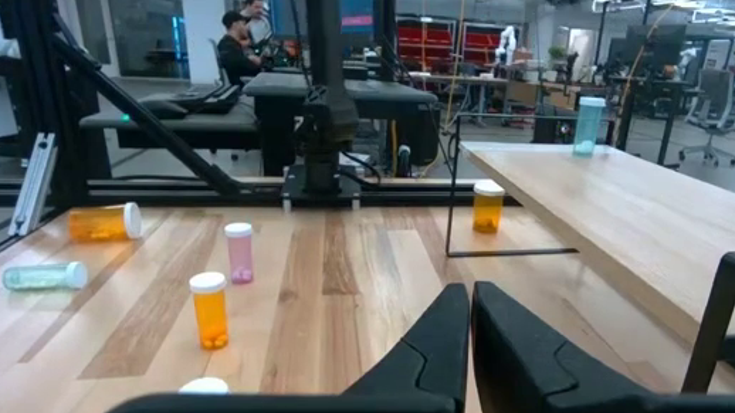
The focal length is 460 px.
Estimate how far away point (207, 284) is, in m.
0.36
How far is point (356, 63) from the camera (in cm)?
140.2
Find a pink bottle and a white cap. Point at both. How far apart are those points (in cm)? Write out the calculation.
Pink bottle: pixel (237, 229), depth ≈ 47.2 cm
White cap: pixel (209, 283), depth ≈ 36.6 cm
Gap across the image ≈ 4.7 cm
Depth gap = 47.2 - 36.6 = 10.6 cm
Total distance = sqrt(gap across the image^2 + depth gap^2) = sqrt(4.7^2 + 10.6^2) = 11.6 cm
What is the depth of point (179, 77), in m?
3.83
